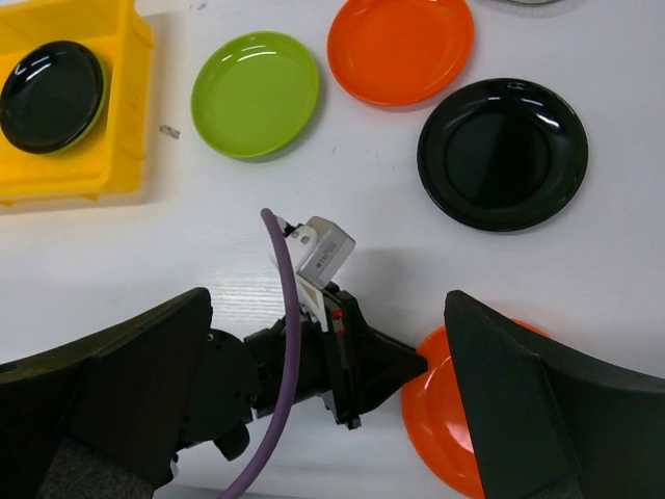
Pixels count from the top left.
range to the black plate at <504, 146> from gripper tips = 30.9 cm.
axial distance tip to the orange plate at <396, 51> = 35.7 cm.
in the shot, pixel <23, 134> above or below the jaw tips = Above.
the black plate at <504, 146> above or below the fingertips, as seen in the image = Above.
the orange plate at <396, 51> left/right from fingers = Right by 6.2 cm.
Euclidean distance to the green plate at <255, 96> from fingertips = 37.5 cm.
